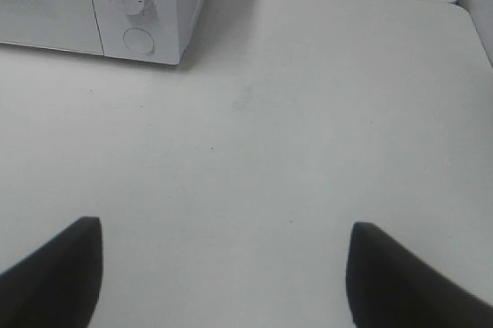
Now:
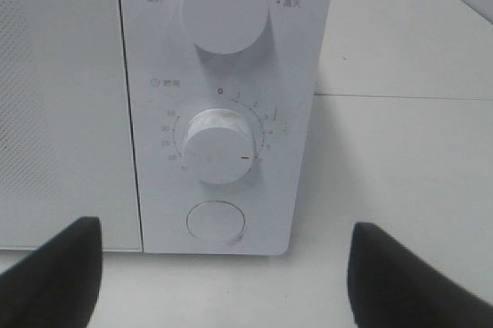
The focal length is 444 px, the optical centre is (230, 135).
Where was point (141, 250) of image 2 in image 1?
[103, 54]
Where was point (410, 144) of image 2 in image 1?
[298, 18]
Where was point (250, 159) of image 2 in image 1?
[142, 2]
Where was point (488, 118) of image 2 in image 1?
[367, 5]
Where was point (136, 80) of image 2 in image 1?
out of view
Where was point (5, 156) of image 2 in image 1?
out of view
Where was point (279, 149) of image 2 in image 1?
[163, 0]
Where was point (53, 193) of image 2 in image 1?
[55, 16]
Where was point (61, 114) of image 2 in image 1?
out of view
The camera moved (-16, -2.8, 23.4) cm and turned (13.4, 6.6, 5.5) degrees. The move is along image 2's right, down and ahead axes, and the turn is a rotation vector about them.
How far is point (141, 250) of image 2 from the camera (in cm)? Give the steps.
Match in image 1: (103, 54)
Lens distortion: small
With the camera's turn undone = (103, 54) rotated by (-13.4, -6.6, -5.5) degrees = (45, 173)
Disparity in x = 45 - 141 = -96 px
Pixels from centre = 45 - 230 = -185 px
Depth = (focal length · move right - pixels from centre · move ahead) / disparity = (444 · (-16) - (-185) · 23.4) / (-96) = (-7104 - (-4329)) / (-96) = -2775 / (-96) = 28.9 cm
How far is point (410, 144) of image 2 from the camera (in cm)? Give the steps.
Match in image 1: (298, 18)
Lens distortion: small
With the camera's turn undone = (298, 18) rotated by (-13.4, -6.6, -5.5) degrees = (239, 122)
Disparity in x = 239 - 410 = -171 px
Pixels from centre = 239 - 230 = 9 px
Depth = (focal length · move right - pixels from centre · move ahead) / disparity = (444 · (-16) - 9 · 23.4) / (-171) = (-7104 - 210.6) / (-171) = -7314.6 / (-171) = 42.8 cm
